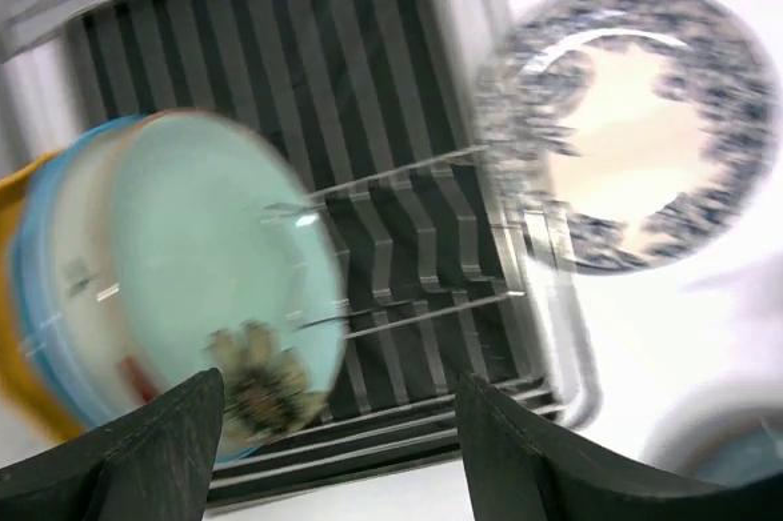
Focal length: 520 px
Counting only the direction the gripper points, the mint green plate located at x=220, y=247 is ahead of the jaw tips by 150 mm.
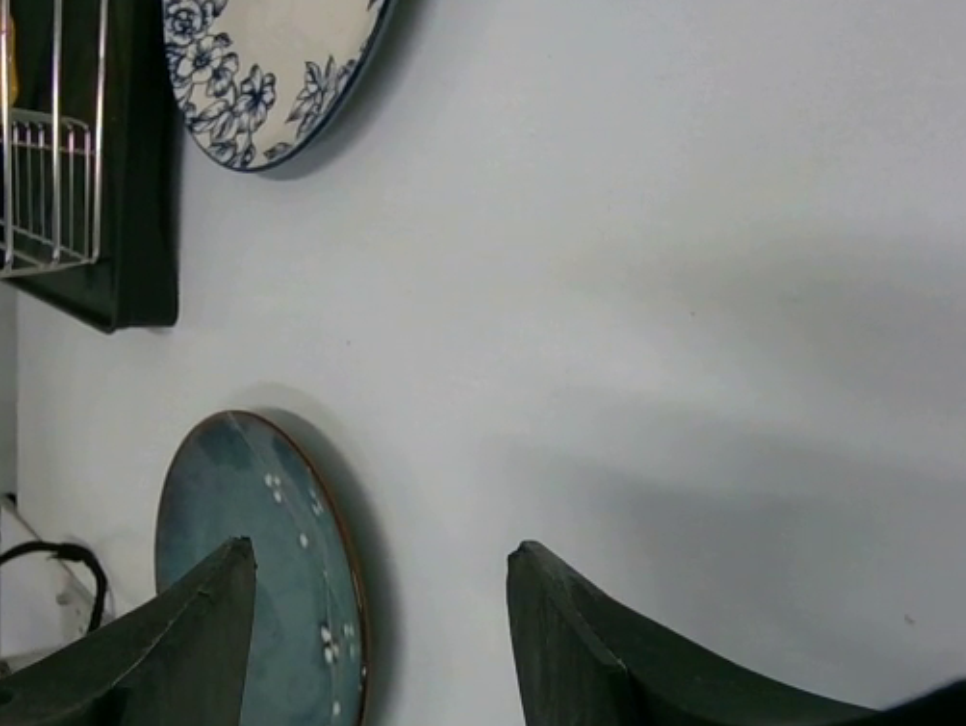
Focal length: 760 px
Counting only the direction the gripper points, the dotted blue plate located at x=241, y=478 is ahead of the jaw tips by 184 mm.
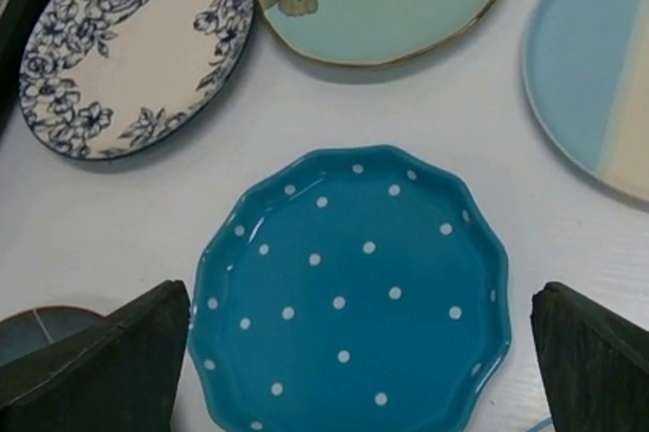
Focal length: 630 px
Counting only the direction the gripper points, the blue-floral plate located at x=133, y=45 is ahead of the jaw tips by 355 mm.
